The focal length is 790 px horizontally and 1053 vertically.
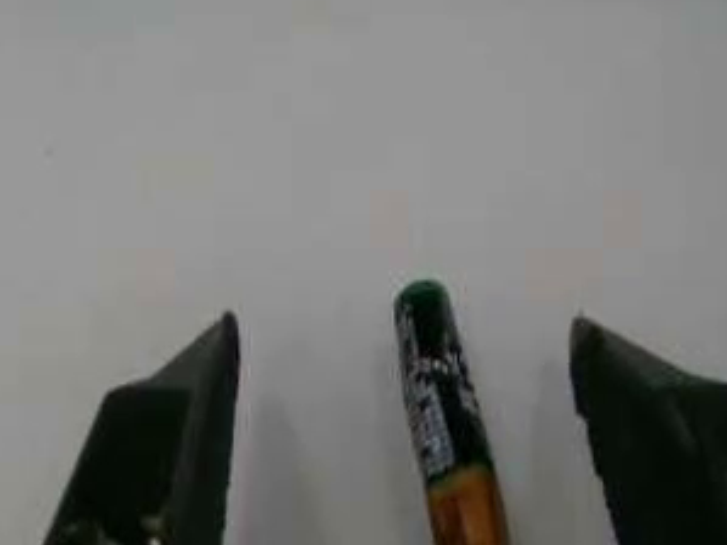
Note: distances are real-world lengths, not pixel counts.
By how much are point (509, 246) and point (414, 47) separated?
5.4cm

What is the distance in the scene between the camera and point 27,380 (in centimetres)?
14.9

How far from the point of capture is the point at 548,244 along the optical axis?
15.1cm

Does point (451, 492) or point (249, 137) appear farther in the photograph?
point (249, 137)

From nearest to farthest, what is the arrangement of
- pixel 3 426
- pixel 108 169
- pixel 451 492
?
pixel 451 492, pixel 3 426, pixel 108 169

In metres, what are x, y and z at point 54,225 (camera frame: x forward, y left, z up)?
(0.171, 0.068, 0.008)

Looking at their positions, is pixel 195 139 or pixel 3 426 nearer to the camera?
pixel 3 426

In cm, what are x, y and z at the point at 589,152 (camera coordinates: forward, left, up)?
(16.4, -4.6, 1.8)

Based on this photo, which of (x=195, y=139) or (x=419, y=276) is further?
(x=195, y=139)

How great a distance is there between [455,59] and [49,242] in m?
0.096

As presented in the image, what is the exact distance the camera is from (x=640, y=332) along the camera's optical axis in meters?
0.138

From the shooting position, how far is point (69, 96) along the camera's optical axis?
0.645 ft

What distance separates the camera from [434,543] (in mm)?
119

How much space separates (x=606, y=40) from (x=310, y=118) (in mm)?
67

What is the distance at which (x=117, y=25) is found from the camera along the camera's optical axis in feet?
0.691

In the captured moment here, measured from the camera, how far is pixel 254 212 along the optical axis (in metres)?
0.166

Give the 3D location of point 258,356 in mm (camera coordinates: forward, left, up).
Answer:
(145, 19, -12)

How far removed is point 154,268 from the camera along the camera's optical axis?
0.161 metres

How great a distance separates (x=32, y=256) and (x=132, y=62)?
0.052 metres

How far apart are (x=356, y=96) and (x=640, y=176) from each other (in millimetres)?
63

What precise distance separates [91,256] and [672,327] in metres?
0.115

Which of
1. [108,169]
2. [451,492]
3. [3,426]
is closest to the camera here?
[451,492]

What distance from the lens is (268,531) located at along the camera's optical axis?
126 millimetres
